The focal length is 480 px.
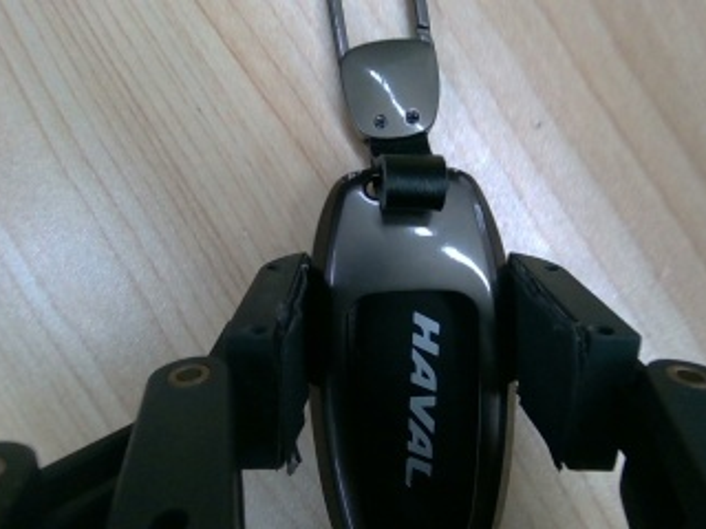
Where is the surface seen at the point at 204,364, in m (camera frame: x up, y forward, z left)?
(-0.014, 0.070, 0.021)

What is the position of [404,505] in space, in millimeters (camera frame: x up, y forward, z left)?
(-42, 83, -9)

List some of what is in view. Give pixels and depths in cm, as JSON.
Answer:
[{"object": "glossy dark car key fob", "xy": [409, 364], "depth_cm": 8.2}]

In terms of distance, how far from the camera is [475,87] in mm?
107

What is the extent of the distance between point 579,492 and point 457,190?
79mm

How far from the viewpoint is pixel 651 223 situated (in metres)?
0.107

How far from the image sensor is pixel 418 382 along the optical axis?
8.2cm

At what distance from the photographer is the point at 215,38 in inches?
4.28

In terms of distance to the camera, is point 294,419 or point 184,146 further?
point 184,146

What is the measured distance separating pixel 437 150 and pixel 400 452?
2.54 inches

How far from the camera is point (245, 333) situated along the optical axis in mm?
71

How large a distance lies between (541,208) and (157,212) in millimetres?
87

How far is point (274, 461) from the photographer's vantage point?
0.074 metres

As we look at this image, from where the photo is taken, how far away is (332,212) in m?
0.084

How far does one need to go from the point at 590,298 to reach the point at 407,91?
0.180ft

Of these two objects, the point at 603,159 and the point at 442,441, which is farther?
the point at 603,159

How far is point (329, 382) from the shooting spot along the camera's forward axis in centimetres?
8.5

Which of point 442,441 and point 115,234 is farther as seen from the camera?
point 115,234
